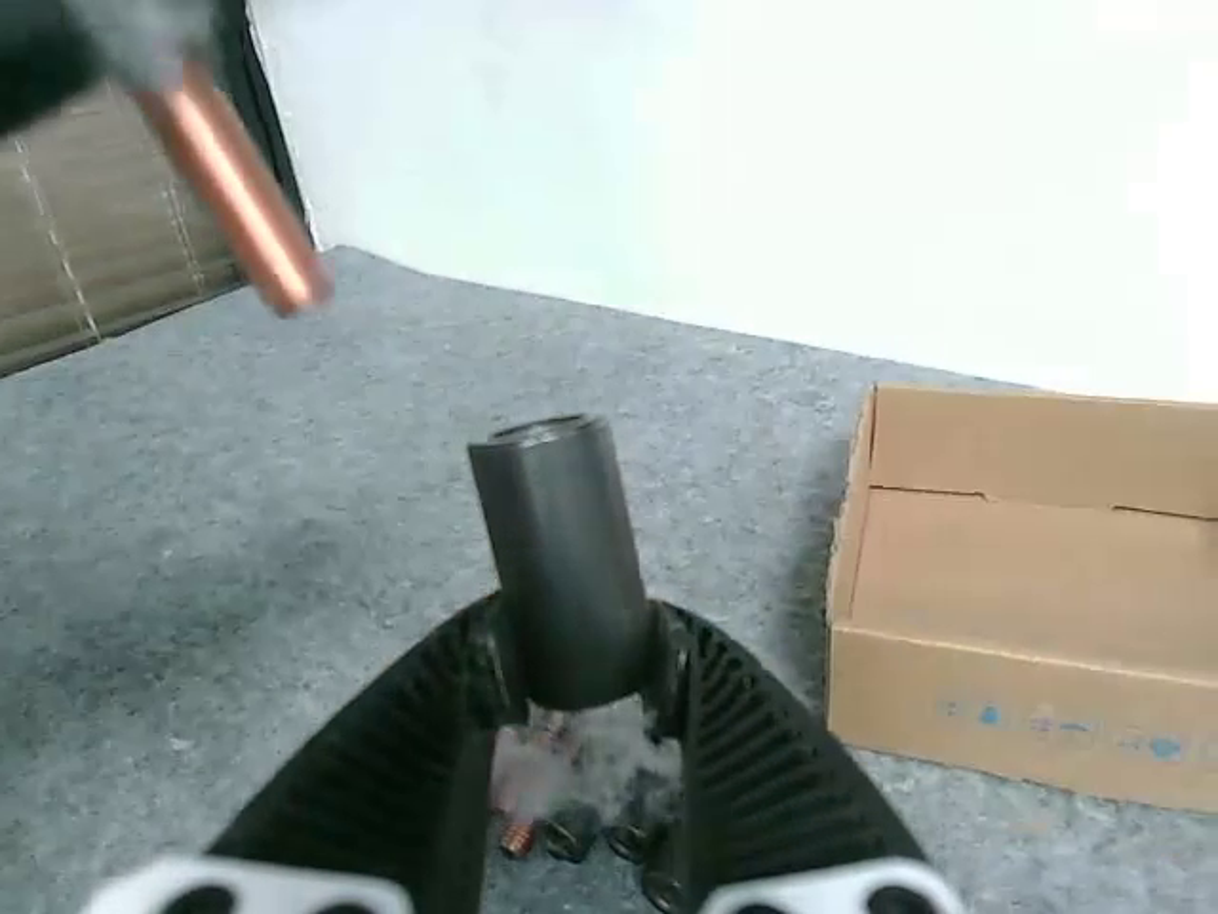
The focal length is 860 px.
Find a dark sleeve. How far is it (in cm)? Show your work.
Position in the image: (558, 551)
Endpoints: (500, 580), (637, 547)
Size in the image = √((637 - 500)² + (580 - 547)²) = 141 px
Real size ≈ 1.9 cm
Distance = focal length × real size / size in the image = 860 × 1.9 / 141 = 11.6 cm
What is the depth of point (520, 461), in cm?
11.2
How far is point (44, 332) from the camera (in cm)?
64.4
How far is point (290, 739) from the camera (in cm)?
28.9
